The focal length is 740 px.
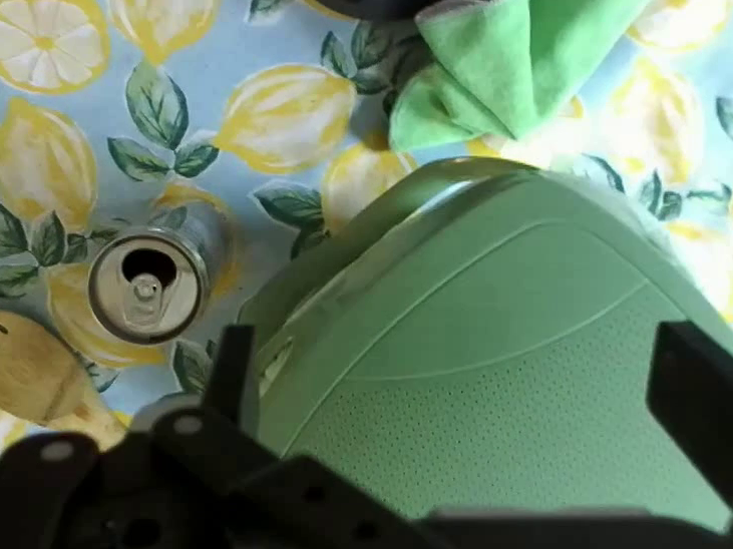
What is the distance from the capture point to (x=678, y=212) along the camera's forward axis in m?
0.512

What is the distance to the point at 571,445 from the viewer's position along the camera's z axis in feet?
0.886

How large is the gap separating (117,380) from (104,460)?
42.0cm

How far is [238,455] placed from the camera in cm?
10.6

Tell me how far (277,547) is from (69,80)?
43.6cm

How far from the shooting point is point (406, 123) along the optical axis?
0.470m

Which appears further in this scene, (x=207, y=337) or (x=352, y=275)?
(x=207, y=337)

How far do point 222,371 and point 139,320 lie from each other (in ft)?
0.726

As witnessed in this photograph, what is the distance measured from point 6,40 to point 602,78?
380 millimetres

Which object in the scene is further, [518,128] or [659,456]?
[518,128]

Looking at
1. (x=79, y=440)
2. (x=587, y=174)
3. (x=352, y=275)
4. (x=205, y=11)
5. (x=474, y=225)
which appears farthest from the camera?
(x=587, y=174)

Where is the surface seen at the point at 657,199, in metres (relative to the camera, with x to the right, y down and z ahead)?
(0.195, -0.051, 0.508)

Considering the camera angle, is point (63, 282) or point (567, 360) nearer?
point (567, 360)

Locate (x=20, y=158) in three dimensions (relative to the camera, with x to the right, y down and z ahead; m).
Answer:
(-0.224, -0.075, 0.462)

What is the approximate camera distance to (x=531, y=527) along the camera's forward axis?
9.6cm

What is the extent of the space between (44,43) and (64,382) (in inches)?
8.85

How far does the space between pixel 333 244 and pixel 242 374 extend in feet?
0.931

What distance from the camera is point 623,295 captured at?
0.868ft

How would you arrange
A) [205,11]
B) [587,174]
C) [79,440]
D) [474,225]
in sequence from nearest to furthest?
[79,440]
[474,225]
[205,11]
[587,174]

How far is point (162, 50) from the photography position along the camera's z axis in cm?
45.6

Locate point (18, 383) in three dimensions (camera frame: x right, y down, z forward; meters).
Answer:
(-0.239, 0.075, 0.492)

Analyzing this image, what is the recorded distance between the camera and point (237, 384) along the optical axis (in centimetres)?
12.8

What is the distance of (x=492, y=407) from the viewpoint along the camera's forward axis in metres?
0.265
